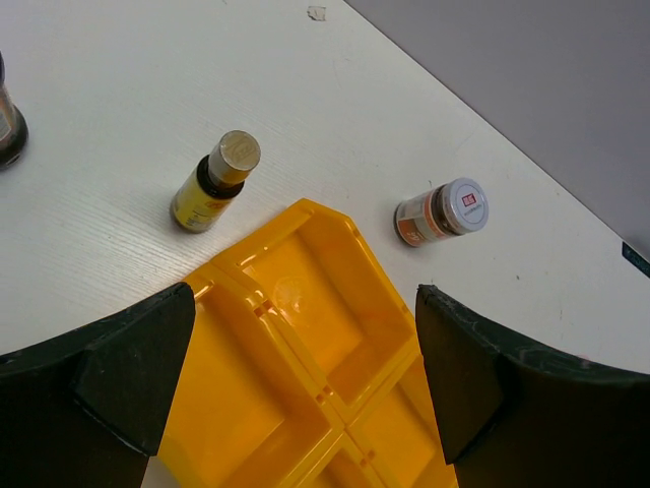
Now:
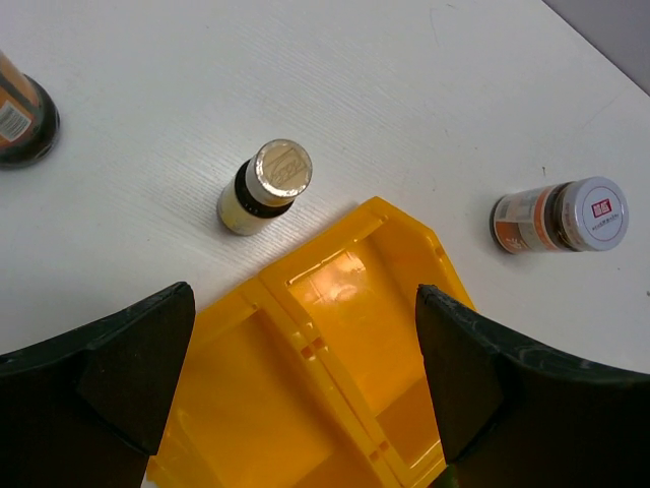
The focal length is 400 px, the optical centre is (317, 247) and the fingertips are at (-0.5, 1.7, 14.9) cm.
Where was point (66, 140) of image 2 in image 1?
[32, 152]
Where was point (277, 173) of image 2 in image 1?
[236, 153]
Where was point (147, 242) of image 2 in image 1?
[108, 240]
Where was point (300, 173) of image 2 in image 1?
[252, 154]
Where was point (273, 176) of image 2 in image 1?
[233, 155]
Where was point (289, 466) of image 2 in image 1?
[247, 434]
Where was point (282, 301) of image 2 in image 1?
[235, 277]
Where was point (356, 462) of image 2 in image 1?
[305, 418]
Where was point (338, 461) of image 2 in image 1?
[290, 424]
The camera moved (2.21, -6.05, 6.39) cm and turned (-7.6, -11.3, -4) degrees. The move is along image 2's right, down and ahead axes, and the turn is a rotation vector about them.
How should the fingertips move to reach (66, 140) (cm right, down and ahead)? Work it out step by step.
Match in image 1: (32, 152)
Lens distortion: small
Corrected for the turn = (32, 152) rotated by (7.6, 11.3, 4) degrees = (137, 92)
Shift in x = 137 - 66 = 71 px
Pixels from centre = 137 - 317 = -180 px
Depth = (focal length * move right - pixels from centre * move ahead) / shift = (400 * 2.21 - (-180) * 6.39) / 71 = (884 - (-1150.2)) / 71 = 2034.2 / 71 = 28.7 cm
Right of the camera: about -18.3 cm
Down from the camera: about -7.7 cm
From the fingertips = (right, down, depth) - fingertips = (-18.3, -7.7, 28.7) - (-0.5, 1.7, 14.9) = (-17.8, -9.4, 13.8) cm
Between the fingers? no
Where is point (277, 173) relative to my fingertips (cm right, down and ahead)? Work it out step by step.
Match in image 1: (236, 153)
Lens distortion: small
Corrected for the turn = (236, 153) rotated by (7.6, 11.3, 4) degrees = (323, 94)
Shift in y = 94 - 173 = -79 px
Pixels from centre = 94 - 247 = -153 px
Depth = (focal length * move down - pixels from centre * move ahead) / shift = (400 * (-6.05) - (-153) * 6.39) / (-79) = (-2420 - (-977.67)) / (-79) = -1442.33 / (-79) = 18.3 cm
Right of the camera = (x - centre x) * depth / focal length = (277 - 317) * 18.3 / 400 = -1.8 cm
Down from the camera = (y - centre y) * depth / focal length = (173 - 247) * 18.3 / 400 = -3.4 cm
From the fingertips = (right, down, depth) - fingertips = (-1.8, -3.4, 18.3) - (-0.5, 1.7, 14.9) = (-1.3, -5.1, 3.4) cm
Between the fingers? no
